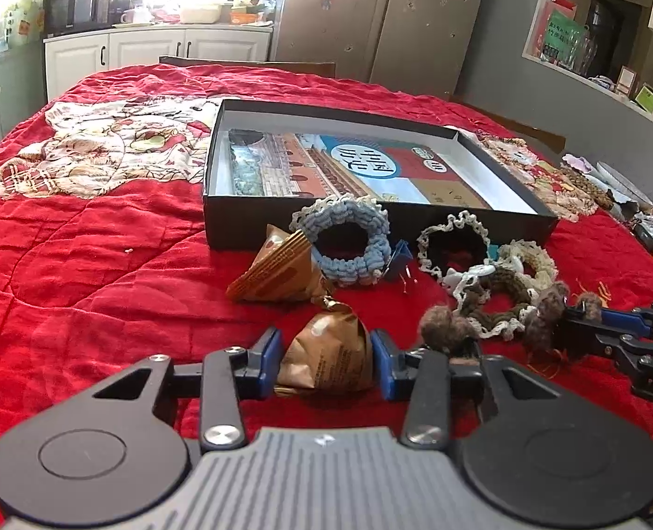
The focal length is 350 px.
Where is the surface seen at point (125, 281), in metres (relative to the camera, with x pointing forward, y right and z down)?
(0.185, -0.121, 0.011)

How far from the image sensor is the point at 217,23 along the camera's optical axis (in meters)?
1.431

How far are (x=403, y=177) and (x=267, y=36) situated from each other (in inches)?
64.56

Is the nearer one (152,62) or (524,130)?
(524,130)

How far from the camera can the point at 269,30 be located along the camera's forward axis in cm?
148.4

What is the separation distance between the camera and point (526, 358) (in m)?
0.196

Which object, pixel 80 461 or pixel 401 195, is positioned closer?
pixel 80 461

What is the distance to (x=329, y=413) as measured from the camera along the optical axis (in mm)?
153

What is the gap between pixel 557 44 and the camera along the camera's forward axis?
941mm

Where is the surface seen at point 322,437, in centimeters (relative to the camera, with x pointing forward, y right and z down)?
(6.1, -0.1, 3.4)

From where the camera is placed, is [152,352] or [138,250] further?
[138,250]

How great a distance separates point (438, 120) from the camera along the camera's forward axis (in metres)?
0.597

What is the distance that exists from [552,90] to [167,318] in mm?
1462

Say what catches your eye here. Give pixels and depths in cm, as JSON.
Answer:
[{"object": "brown paper-wrapped packet", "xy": [327, 356], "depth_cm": 12.6}, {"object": "brown fuzzy hair clip", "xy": [445, 330], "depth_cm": 15.4}, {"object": "red quilted cloth", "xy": [72, 258], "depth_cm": 18.9}, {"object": "blue crocheted scrunchie", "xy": [346, 244], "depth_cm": 23.2}, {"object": "printed book", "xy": [361, 170], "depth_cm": 34.2}, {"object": "shallow black box", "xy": [415, 218], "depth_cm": 24.2}]

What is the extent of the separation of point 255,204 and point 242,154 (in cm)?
13.6

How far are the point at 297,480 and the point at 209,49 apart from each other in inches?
76.37

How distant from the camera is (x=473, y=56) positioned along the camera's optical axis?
1415mm

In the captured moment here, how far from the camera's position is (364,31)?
1269 mm
